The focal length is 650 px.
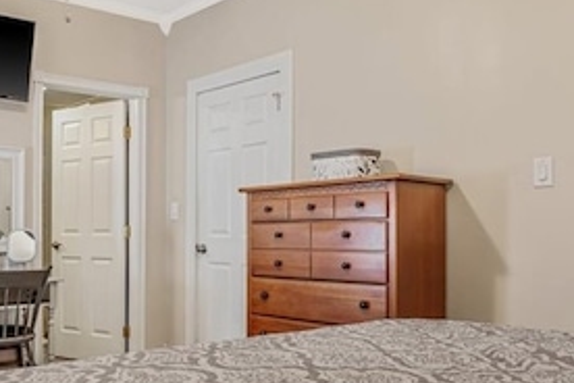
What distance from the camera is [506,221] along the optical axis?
3.08 metres

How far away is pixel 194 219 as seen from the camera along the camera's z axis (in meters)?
4.55

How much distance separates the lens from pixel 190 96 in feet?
15.3

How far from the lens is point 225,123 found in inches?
174

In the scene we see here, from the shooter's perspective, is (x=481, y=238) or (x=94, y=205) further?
(x=94, y=205)

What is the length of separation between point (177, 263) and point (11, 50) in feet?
6.04

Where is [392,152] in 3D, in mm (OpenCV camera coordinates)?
(509, -188, 3501)

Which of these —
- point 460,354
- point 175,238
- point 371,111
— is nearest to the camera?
point 460,354

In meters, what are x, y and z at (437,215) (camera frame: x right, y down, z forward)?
(0.66, 0.12, 3.15)

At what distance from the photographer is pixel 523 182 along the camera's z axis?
9.99 ft

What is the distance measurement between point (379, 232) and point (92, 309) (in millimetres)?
2771

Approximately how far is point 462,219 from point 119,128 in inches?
105

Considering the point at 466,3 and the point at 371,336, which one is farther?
the point at 466,3

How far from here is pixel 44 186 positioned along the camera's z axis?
539 cm

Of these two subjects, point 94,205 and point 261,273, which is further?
point 94,205

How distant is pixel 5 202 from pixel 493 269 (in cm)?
288

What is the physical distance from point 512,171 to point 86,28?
295 centimetres

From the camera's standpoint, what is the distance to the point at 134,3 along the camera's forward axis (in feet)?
15.1

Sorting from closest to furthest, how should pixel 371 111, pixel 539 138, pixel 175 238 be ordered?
pixel 539 138 < pixel 371 111 < pixel 175 238

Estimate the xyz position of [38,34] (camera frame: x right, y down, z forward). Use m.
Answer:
(-1.67, -1.06, 4.23)

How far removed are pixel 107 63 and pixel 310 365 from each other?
3.76 meters

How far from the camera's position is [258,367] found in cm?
127

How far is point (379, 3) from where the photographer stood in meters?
3.60
